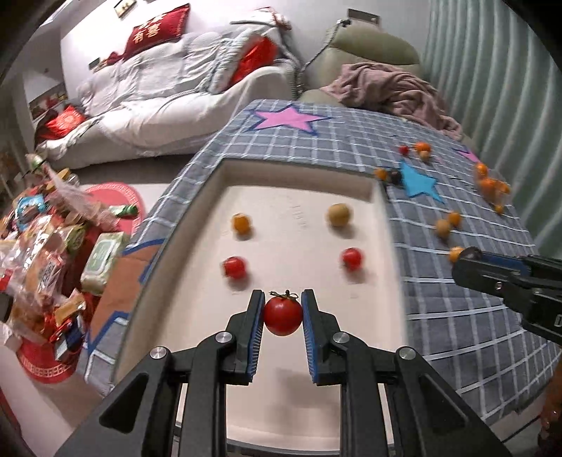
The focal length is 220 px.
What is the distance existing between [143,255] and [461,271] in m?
0.288

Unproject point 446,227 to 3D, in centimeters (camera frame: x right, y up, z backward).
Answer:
(21.2, 1.7, -22.2)

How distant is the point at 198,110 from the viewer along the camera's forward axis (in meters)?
0.903

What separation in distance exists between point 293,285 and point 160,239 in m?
0.157

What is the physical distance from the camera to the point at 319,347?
74 millimetres

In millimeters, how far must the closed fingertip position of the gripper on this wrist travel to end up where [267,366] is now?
63

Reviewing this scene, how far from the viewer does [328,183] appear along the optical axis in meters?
0.273

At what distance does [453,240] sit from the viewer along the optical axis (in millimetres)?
235

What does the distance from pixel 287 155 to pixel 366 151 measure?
158 millimetres

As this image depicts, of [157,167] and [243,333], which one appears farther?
[157,167]

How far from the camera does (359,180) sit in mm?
263

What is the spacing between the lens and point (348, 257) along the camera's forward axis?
0.189 m

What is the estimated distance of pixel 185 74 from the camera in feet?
3.789

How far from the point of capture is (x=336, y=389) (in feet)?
0.434

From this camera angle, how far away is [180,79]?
1.171 meters

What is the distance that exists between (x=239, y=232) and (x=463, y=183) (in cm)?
47.0

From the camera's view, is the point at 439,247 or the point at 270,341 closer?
the point at 270,341

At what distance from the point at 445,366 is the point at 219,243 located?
10.32 inches

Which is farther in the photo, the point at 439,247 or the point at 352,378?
the point at 439,247

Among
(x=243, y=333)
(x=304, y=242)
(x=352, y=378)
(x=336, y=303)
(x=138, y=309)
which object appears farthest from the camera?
(x=304, y=242)

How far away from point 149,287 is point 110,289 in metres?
0.076

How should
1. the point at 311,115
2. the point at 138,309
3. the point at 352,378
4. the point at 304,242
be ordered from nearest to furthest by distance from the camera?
the point at 352,378 → the point at 138,309 → the point at 304,242 → the point at 311,115

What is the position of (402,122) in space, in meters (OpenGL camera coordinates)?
(0.372, 0.367, -0.530)

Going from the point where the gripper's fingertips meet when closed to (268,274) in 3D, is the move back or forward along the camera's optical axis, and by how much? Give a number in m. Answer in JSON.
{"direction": "forward", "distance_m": 0.065}

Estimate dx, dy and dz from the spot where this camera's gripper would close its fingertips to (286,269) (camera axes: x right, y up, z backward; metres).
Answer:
(0.003, 0.008, -0.070)

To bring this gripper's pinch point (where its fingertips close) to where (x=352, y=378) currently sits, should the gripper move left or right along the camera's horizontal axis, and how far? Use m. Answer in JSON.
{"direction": "right", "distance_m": 0.022}

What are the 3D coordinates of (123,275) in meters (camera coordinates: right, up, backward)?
(-0.173, -0.038, -0.185)
